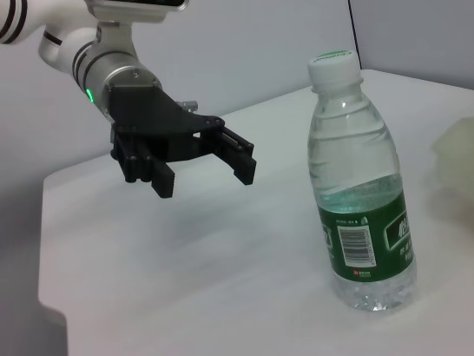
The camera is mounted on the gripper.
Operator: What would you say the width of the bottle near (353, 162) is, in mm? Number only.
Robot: 57
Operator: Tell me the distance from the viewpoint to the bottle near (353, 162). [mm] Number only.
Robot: 329
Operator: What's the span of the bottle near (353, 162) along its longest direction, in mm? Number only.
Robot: 180
